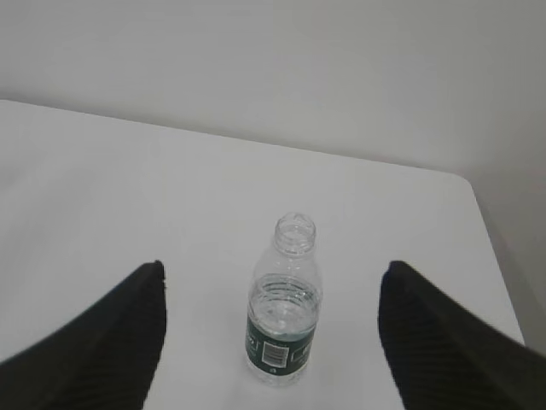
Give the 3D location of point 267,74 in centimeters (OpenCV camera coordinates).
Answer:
(-1.2, -17.9, 65.4)

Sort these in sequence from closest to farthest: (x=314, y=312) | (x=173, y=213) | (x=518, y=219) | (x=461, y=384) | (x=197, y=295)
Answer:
(x=461, y=384)
(x=314, y=312)
(x=197, y=295)
(x=173, y=213)
(x=518, y=219)

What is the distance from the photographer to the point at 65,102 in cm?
75.7

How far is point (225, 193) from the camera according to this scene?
1.961 feet

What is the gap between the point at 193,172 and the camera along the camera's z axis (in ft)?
2.074

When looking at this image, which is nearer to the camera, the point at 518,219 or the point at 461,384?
the point at 461,384

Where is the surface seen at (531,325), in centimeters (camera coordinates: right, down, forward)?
(52.9, 28.1, 87.2)

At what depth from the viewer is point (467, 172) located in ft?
2.270

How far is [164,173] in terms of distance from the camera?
0.623m

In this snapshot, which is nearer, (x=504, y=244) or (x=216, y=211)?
(x=216, y=211)

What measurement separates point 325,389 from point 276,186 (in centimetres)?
30.4

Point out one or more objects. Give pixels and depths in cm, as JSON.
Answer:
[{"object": "capless bottle", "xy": [283, 312], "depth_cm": 32.1}]

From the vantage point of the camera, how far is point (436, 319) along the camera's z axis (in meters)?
0.087

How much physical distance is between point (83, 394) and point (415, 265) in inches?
19.38

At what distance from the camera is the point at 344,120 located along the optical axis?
26.73 inches

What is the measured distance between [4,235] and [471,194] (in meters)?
0.639

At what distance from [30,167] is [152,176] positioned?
173 mm

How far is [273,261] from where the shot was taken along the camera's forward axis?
311mm
